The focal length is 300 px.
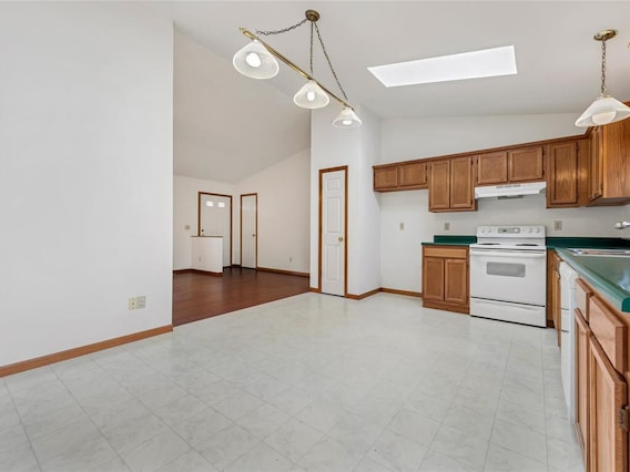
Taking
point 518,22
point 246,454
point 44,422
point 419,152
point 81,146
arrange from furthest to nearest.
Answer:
point 419,152 → point 81,146 → point 518,22 → point 44,422 → point 246,454

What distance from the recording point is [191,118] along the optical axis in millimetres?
5377

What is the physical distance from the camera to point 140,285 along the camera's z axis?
3.01 meters

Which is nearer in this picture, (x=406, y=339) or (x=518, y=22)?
(x=518, y=22)

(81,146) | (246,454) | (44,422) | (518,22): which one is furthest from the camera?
(81,146)

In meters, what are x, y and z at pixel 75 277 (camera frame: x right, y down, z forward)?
(-2.00, 0.35, 2.63)

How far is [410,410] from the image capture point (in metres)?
1.77

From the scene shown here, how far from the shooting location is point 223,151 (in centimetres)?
680

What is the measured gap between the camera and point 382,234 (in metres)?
5.16

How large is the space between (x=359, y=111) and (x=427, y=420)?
4116 millimetres

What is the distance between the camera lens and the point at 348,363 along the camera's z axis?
2.43 m

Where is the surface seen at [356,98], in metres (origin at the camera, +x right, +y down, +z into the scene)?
(0.62, -2.02, 4.34)

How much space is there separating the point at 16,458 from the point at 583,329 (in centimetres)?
266

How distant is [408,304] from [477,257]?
1.20 m

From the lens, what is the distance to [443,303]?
3.99 meters

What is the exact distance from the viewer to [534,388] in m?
1.99

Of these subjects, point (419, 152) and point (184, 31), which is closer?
point (184, 31)

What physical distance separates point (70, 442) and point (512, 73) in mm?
4377

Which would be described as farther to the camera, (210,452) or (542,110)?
(542,110)

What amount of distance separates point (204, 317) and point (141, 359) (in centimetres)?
120

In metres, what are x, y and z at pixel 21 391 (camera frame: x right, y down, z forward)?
(-1.94, 1.03, 2.09)

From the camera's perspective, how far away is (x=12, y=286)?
2359 millimetres

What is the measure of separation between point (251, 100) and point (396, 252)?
3.60 m
